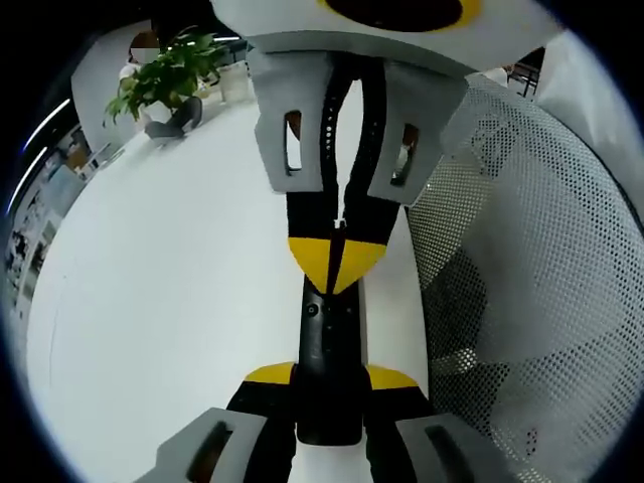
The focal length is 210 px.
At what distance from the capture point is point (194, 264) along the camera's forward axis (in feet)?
0.572

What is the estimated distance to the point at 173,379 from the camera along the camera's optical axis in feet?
0.383

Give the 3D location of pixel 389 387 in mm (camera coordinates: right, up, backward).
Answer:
(26, -59, -80)

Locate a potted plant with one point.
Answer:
(161, 81)

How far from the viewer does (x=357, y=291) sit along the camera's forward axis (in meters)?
0.158

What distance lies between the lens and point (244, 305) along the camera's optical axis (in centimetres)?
15.6

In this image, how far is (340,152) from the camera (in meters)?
0.269

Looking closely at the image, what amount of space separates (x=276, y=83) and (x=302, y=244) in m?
0.081

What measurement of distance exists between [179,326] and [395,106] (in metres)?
0.212

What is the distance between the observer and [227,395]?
11.7 cm

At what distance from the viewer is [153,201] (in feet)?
0.751

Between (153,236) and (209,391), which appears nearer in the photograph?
(209,391)

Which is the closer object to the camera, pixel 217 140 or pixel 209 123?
pixel 217 140

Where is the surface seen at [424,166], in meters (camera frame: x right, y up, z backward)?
(0.043, 0.042, -0.087)

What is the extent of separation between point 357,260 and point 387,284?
5.6 centimetres

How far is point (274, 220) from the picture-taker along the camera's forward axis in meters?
0.201

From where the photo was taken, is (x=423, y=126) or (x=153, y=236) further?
(x=153, y=236)

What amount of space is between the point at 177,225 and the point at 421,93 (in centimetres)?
26.0
